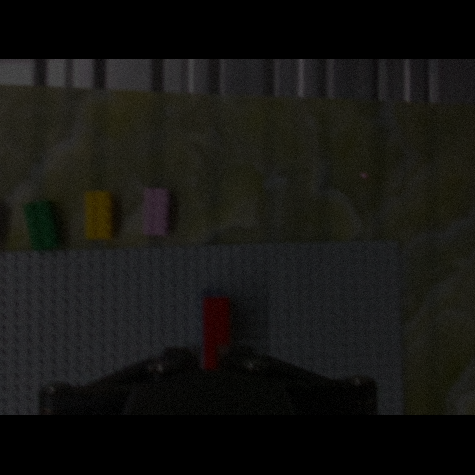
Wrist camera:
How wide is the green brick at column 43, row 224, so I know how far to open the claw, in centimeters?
1.9 cm.
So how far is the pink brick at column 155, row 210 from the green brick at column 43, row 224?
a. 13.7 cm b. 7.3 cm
b
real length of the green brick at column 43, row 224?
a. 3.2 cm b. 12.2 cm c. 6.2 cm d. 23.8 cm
a
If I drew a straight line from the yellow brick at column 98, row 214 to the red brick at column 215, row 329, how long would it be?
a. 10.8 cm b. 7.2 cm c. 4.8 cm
a
